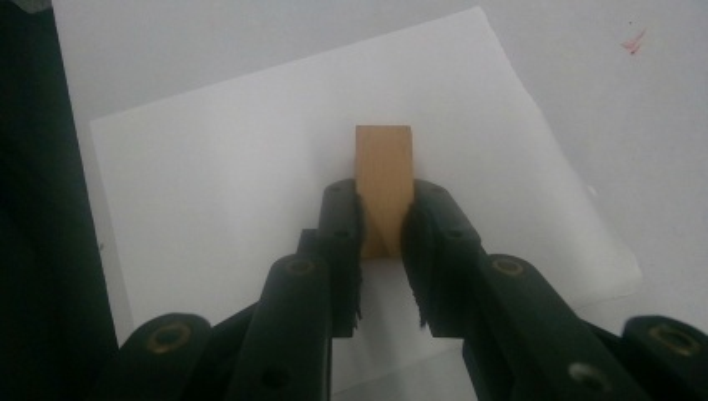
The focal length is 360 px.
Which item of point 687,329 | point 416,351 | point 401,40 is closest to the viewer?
point 687,329

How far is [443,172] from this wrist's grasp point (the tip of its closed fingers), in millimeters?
27

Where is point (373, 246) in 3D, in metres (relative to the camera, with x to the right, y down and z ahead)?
(0.005, 0.012, 0.093)

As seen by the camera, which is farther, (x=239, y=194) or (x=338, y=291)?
(x=239, y=194)

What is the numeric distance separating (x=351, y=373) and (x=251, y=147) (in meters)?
0.08

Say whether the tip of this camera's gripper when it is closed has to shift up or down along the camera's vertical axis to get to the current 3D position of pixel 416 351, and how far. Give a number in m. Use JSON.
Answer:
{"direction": "down", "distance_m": 0.039}

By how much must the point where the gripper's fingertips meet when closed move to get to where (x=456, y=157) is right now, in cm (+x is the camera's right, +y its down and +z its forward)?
(2.5, -2.1, 0.8)

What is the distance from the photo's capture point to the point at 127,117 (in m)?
0.12

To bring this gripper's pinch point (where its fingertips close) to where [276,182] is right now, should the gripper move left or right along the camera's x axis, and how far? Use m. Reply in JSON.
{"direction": "left", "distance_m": 0.034}

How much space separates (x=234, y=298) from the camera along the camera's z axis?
0.11 m

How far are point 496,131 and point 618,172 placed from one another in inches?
1.69

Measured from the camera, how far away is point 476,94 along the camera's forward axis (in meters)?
0.13

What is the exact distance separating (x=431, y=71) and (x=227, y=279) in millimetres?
97

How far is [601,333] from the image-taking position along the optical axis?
6.5 cm

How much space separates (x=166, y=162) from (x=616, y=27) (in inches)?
6.56

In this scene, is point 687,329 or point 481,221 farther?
point 481,221

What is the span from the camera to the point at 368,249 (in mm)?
93

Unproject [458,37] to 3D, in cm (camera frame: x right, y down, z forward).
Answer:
(3.8, -5.8, 13.0)

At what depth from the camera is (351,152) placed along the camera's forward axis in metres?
0.12

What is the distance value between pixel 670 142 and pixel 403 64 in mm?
96

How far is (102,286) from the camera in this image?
4.37 inches

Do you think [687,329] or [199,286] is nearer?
[687,329]

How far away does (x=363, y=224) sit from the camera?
0.09 meters

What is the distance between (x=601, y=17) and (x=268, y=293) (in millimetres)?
152

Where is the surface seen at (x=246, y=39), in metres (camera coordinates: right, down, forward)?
(-0.038, -0.057, 0.128)

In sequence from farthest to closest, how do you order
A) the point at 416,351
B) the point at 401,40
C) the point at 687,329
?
the point at 401,40
the point at 416,351
the point at 687,329

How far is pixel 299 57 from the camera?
0.13 meters
